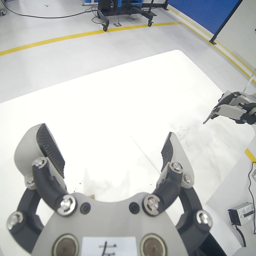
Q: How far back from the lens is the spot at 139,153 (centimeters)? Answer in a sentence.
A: The spot at 139,153 sits 37.2 centimeters from the camera.
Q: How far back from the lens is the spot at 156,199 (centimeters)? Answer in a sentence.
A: The spot at 156,199 sits 6.6 centimeters from the camera.
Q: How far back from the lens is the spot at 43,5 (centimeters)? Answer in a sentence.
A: The spot at 43,5 sits 183.4 centimeters from the camera.
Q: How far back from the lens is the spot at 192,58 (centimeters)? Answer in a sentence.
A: The spot at 192,58 sits 205.5 centimeters from the camera.
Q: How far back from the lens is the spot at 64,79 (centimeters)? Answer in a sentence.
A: The spot at 64,79 sits 127.2 centimeters from the camera.
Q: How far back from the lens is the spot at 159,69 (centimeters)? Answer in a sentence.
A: The spot at 159,69 sits 56.5 centimeters from the camera.
